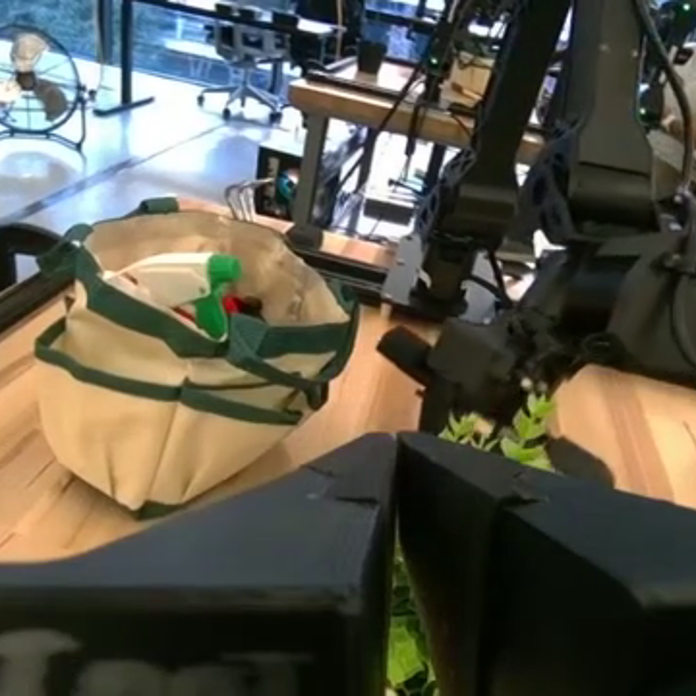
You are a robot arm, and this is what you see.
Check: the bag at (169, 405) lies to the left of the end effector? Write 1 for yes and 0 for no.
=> 1
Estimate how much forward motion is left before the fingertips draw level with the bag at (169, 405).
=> 22.6 cm
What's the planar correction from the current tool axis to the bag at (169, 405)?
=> 10.7 cm to the left / 9.3 cm down
